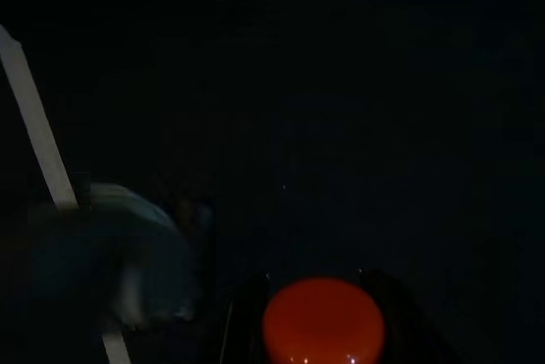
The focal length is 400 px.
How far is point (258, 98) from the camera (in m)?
0.567
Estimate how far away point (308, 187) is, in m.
0.590
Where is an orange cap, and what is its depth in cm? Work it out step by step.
Pixel: (323, 324)
Edges: (269, 360), (378, 360)
Span in pixels = 378 - 269 = 109 px
Physical span: about 2.0 cm
Distance = focal length * physical span / span in pixels = 400 * 2.0 / 109 = 7.3 cm
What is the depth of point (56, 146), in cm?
52.3
